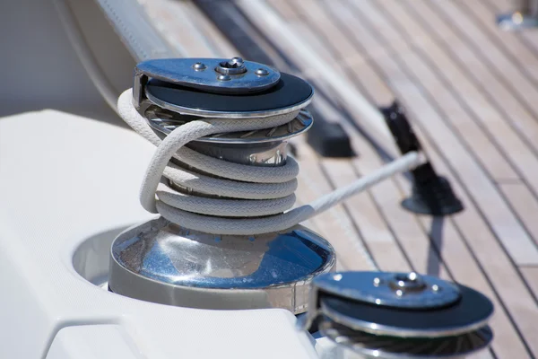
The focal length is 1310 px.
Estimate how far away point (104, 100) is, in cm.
137.6
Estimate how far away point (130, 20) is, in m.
1.285
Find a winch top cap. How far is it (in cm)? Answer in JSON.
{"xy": [212, 74], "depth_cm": 99.4}
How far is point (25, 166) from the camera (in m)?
1.184
